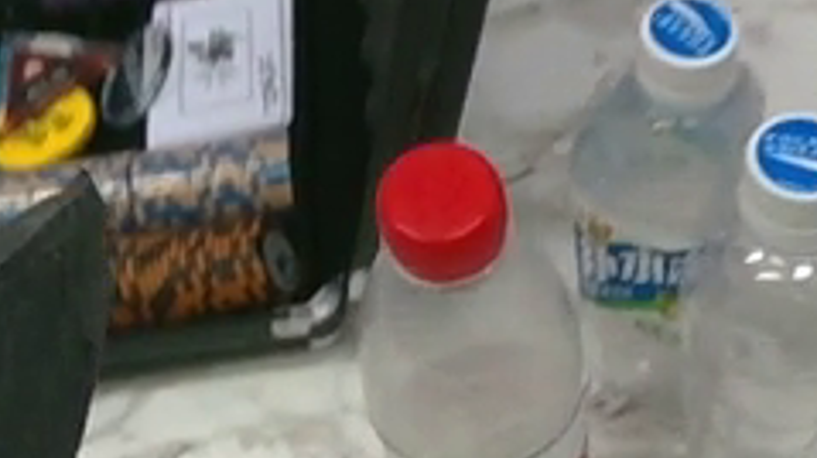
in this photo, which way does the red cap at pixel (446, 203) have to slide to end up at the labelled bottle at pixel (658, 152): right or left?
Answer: right
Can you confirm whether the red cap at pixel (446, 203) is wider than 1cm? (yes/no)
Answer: yes
